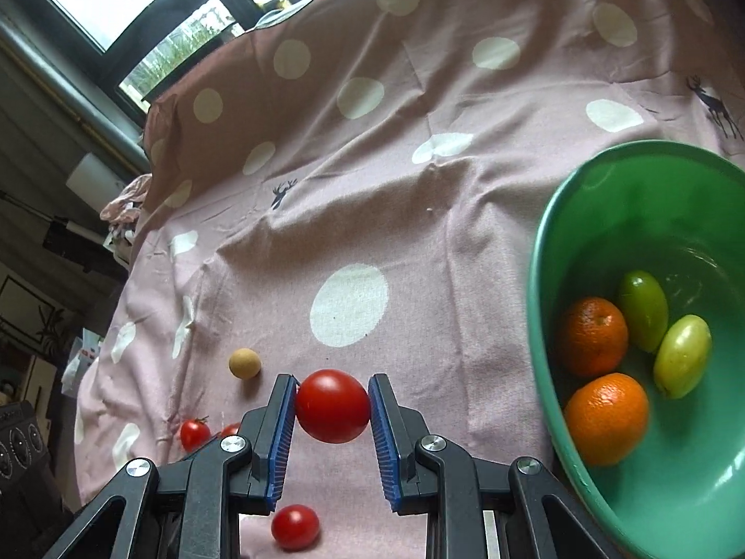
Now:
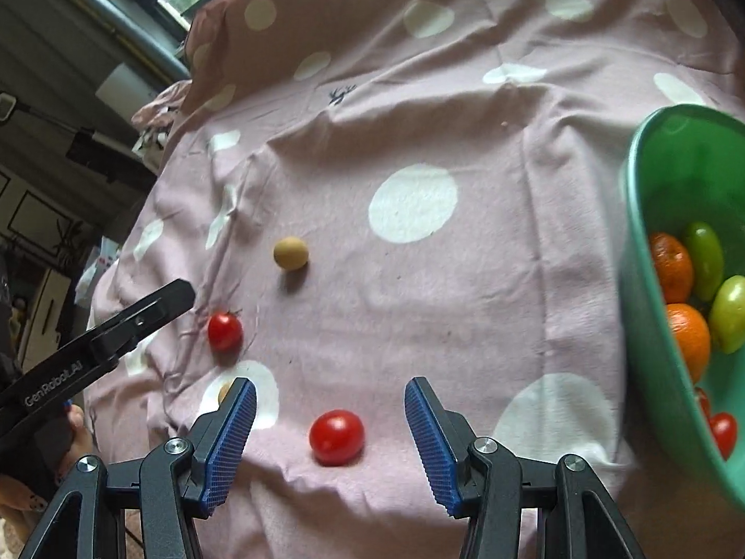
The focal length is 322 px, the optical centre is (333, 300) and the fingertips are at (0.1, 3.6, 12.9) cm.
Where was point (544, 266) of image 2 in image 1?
[465, 360]
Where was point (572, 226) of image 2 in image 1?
[491, 316]
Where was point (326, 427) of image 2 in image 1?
[285, 520]
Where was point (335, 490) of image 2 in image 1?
out of view
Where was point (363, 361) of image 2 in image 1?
[313, 461]
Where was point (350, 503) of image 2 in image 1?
out of view
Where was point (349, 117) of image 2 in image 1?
[286, 222]
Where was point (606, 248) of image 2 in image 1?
[524, 335]
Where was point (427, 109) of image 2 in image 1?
[354, 207]
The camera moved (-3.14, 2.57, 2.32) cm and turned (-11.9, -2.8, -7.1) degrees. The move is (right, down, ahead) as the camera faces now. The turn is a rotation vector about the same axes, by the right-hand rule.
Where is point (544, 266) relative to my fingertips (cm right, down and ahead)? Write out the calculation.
In image 1: (465, 360)
Lens distortion: too large to triangulate
Depth by eye ≈ 14.0 cm
Right of the camera ≈ 11.0 cm
Down from the camera ≈ -1.8 cm
Offset = (right, down, depth) − fingertips = (11.0, -1.8, 14.0) − (0.1, 3.6, 12.9) = (10.9, -5.4, 1.1) cm
Would the fingertips close on that exact spot? no
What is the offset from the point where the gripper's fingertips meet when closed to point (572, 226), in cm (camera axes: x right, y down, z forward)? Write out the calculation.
In image 1: (491, 316)
Lens distortion: too large to triangulate
Depth by eye ≈ 13.1 cm
Right of the camera ≈ 12.6 cm
Down from the camera ≈ -3.9 cm
Offset = (right, down, depth) − fingertips = (12.6, -3.9, 13.1) − (0.1, 3.6, 12.9) = (12.5, -7.5, 0.2) cm
Would the fingertips close on that exact spot? no
